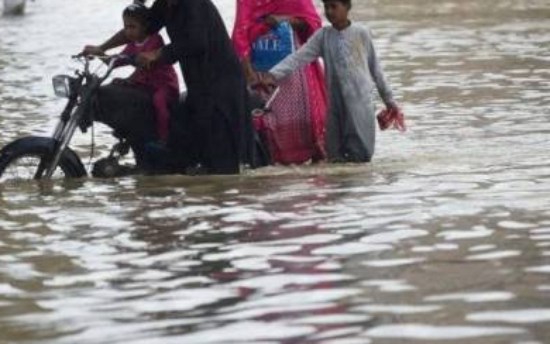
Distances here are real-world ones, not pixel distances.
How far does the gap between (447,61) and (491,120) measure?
6492 millimetres

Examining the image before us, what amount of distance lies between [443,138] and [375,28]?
1446 centimetres

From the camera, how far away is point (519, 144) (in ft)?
45.9

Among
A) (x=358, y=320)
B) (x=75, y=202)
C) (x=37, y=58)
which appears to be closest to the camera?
(x=358, y=320)

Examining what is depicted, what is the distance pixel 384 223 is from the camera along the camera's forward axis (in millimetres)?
10507

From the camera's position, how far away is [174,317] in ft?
26.9

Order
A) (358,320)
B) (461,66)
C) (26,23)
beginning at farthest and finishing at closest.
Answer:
(26,23)
(461,66)
(358,320)

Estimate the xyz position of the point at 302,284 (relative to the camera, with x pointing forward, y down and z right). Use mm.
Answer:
(8826, 392, 96)

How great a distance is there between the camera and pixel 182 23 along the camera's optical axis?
12.4 metres

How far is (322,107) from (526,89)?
5105 millimetres

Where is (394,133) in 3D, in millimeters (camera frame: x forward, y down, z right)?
(15451, -237, 729)

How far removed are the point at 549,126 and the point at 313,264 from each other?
19.8 feet

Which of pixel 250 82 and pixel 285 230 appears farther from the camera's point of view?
pixel 250 82

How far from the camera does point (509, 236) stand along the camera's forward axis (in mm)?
9926

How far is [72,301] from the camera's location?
8741mm

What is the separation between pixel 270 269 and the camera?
9.24 metres

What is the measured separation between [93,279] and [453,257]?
134 cm

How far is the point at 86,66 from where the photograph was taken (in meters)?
12.2

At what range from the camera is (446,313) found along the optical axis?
26.3 ft

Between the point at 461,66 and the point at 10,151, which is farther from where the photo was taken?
the point at 461,66

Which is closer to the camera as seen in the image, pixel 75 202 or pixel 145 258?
pixel 145 258

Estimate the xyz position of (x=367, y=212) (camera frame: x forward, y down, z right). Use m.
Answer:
(10.94, 0.17, 0.40)

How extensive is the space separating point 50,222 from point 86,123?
1.19 m
